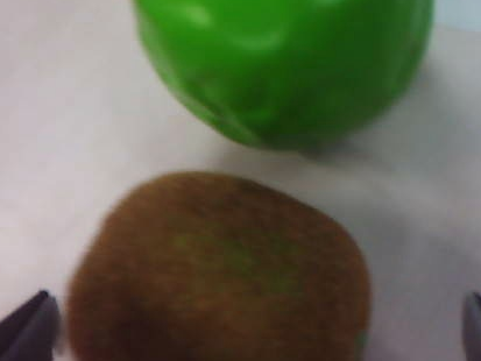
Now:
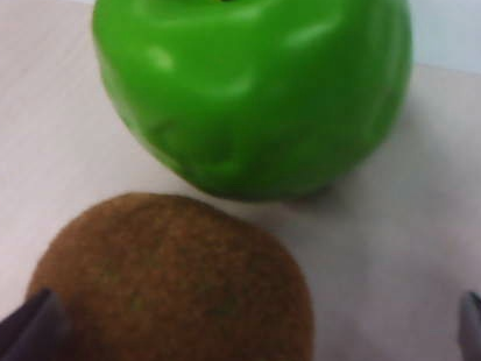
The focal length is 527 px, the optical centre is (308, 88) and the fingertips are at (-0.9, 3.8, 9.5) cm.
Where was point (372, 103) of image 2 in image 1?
[395, 56]
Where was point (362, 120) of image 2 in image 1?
[387, 73]
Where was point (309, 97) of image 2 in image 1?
[338, 49]
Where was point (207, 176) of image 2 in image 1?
[240, 125]
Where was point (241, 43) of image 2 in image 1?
out of view
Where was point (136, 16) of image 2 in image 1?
out of view
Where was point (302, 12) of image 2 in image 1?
out of view
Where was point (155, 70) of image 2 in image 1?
[193, 25]
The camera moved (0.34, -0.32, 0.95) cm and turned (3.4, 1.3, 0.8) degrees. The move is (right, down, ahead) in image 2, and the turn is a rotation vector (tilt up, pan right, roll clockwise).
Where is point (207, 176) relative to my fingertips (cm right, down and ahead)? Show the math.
In image 1: (240, 125)
Lens distortion: small
Corrected for the turn = (240, 125) rotated by (-3.4, -1.3, -0.8) degrees = (228, 158)
Parallax in x = 228 − 207 = 21 px
Pixels from centre = 228 − 308 = -80 px
Depth = (focal length × move right − pixels from centre × move ahead) / parallax = (527 × 0.34 − (-80) × 0.95) / 21 = (179.18 − (-76)) / 21 = 255.18 / 21 = 12.2 cm
Right of the camera = (x − centre x) × depth / focal length = (207 − 308) × 12.2 / 527 = -2.3 cm
Down from the camera = (y − centre y) × depth / focal length = (176 − 88) × 12.2 / 527 = 2.0 cm
From the fingertips = (right, down, depth) − fingertips = (-2.3, 2.0, 12.2) − (-0.9, 3.8, 9.5) = (-1.4, -1.8, 2.7) cm
Is that point where the fingertips would close? no
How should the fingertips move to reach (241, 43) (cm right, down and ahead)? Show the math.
In image 1: out of view, so can't triangulate
Depth by eye ≈ 10.4 cm
Right of the camera = (x − centre x) × depth / focal length = (241 − 308) × 10.4 / 527 = -1.3 cm
Down from the camera = (y − centre y) × depth / focal length = (43 − 88) × 10.4 / 527 = -0.9 cm
From the fingertips = (right, down, depth) − fingertips = (-1.3, -0.9, 10.4) − (-0.9, 3.8, 9.5) = (-0.4, -4.7, 0.9) cm
Is that point where the fingertips would close? no
